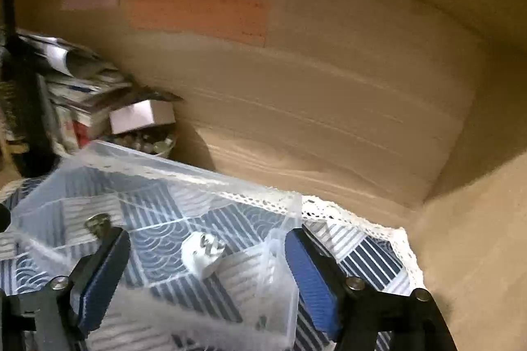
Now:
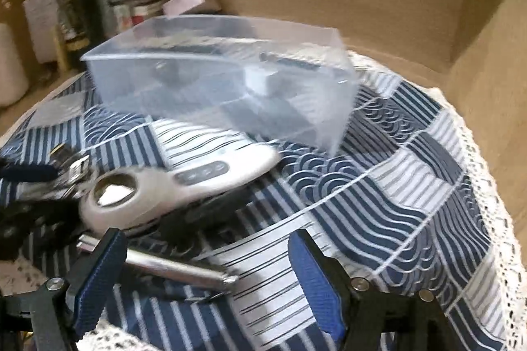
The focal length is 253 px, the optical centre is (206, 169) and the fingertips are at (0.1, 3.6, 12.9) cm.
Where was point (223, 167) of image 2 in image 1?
out of view
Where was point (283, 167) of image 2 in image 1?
out of view
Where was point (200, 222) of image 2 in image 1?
out of view
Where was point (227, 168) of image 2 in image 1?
out of view
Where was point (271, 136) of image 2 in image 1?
[196, 339]
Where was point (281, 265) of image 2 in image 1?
out of view
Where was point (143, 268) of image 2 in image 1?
out of view
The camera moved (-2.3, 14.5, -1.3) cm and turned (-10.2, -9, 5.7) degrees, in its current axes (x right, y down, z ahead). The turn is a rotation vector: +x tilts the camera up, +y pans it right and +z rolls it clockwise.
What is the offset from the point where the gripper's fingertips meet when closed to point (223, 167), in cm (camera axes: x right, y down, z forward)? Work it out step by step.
Same point in image 1: out of view, so can't triangulate
Depth by eye: about 17.9 cm
Right of the camera = (x - centre x) * depth / focal length = (223 - 206) * 17.9 / 253 = 1.2 cm
Down from the camera = (y - centre y) * depth / focal length = (167 - 169) * 17.9 / 253 = -0.1 cm
From the fingertips = (right, down, depth) - fingertips = (1.2, -0.1, 17.9) - (0.1, 3.6, 12.9) = (1.1, -3.7, 5.0) cm
Would closing now pinch that exact spot? no
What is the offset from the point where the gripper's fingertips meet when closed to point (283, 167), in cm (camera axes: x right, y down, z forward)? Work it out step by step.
Same point in image 1: out of view, so can't triangulate
Depth by eye: about 19.7 cm
Right of the camera = (x - centre x) * depth / focal length = (283 - 206) * 19.7 / 253 = 6.0 cm
Down from the camera = (y - centre y) * depth / focal length = (167 - 169) * 19.7 / 253 = -0.2 cm
From the fingertips = (right, down, depth) - fingertips = (6.0, -0.2, 19.7) - (0.1, 3.6, 12.9) = (5.9, -3.8, 6.8) cm
Would closing now pinch that exact spot? no
